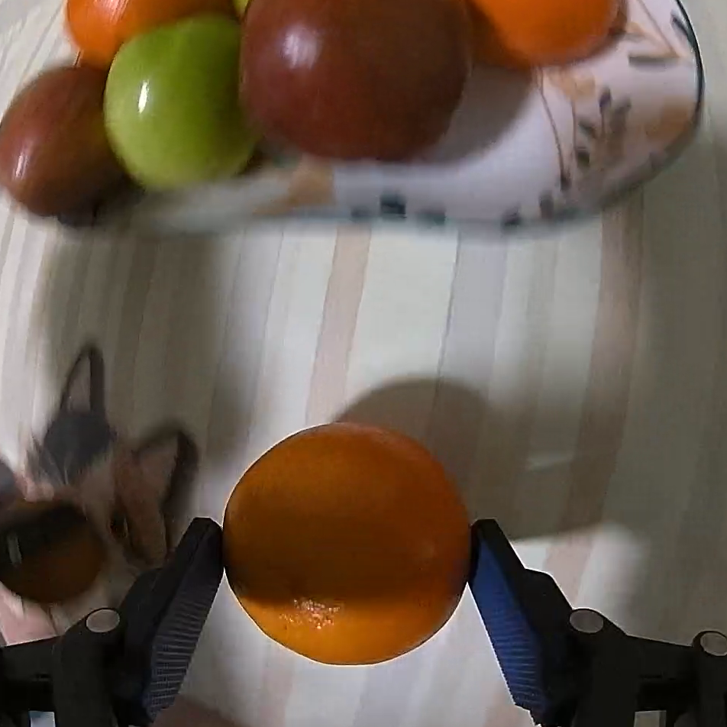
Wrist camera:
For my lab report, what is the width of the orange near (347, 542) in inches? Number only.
2.1
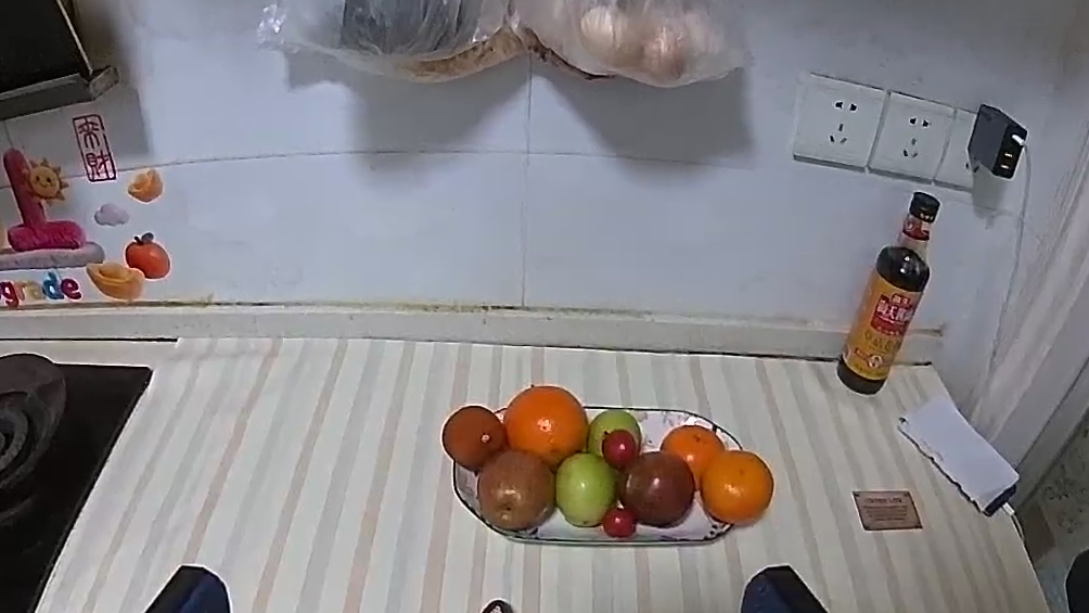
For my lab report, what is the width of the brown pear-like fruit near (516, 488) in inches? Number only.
2.5
